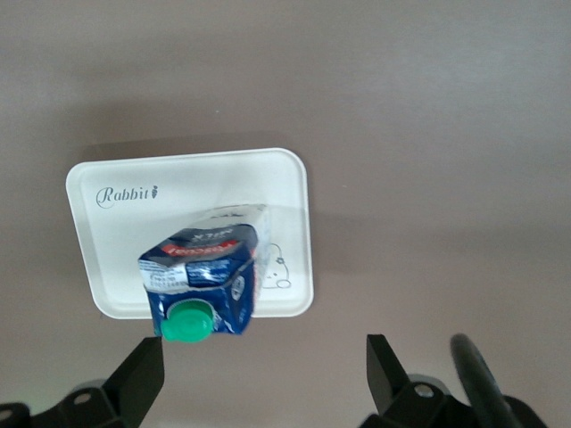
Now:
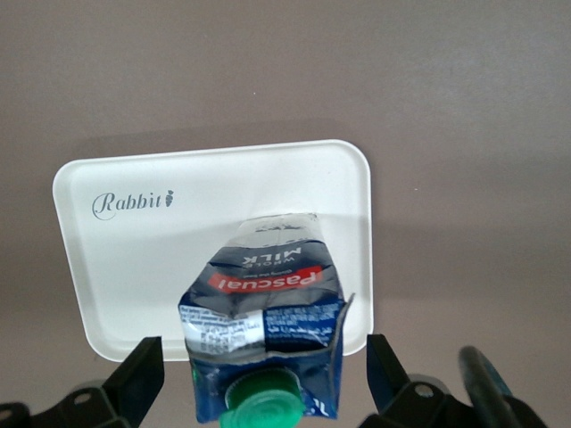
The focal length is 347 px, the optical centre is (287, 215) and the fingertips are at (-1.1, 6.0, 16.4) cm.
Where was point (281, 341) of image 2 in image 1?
[197, 282]
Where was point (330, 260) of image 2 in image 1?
[245, 237]
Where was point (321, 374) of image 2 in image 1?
[224, 303]
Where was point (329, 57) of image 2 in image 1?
[275, 84]
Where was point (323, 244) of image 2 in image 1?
[250, 227]
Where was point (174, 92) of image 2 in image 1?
[156, 110]
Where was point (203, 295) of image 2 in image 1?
[155, 255]
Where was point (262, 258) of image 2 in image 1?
[206, 235]
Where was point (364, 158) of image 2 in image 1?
[301, 162]
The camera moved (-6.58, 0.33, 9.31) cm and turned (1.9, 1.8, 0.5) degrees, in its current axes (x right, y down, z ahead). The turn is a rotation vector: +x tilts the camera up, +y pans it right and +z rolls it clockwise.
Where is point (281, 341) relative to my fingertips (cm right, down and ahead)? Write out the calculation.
Same point in image 1: (197, 282)
Lens distortion: small
Without the rotation = (197, 282) rotated by (-1.9, -1.8, -0.5) degrees = (185, 296)
Disparity in x = 185 - 281 = -96 px
Pixels from centre = 185 - 287 = -102 px
Depth = (focal length * move right - pixels from centre * move ahead) / disparity = (347 * (-6.58) - (-102) * 9.31) / (-96) = (-2283.26 - (-949.62)) / (-96) = -1333.64 / (-96) = 13.9 cm
Right of the camera = (x - centre x) * depth / focal length = (281 - 287) * 13.9 / 347 = -0.2 cm
Down from the camera = (y - centre y) * depth / focal length = (341 - 215) * 13.9 / 347 = 5.0 cm
From the fingertips = (right, down, depth) - fingertips = (-0.2, 5.0, 13.9) - (-1.1, 6.0, 16.4) = (0.9, -1.0, -2.5) cm
Between the fingers? maybe
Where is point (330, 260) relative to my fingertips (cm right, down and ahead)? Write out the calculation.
Same point in image 1: (245, 237)
Lens distortion: small
Without the rotation = (245, 237) rotated by (-1.9, -1.8, -0.5) degrees = (234, 249)
Disparity in x = 234 - 330 = -96 px
Pixels from centre = 234 - 287 = -53 px
Depth = (focal length * move right - pixels from centre * move ahead) / disparity = (347 * (-6.58) - (-53) * 9.31) / (-96) = (-2283.26 - (-493.43)) / (-96) = -1789.83 / (-96) = 18.6 cm
Right of the camera = (x - centre x) * depth / focal length = (330 - 287) * 18.6 / 347 = 2.3 cm
Down from the camera = (y - centre y) * depth / focal length = (260 - 215) * 18.6 / 347 = 2.4 cm
From the fingertips = (right, down, depth) - fingertips = (2.3, 2.4, 18.6) - (-1.1, 6.0, 16.4) = (3.4, -3.6, 2.2) cm
Between the fingers? no
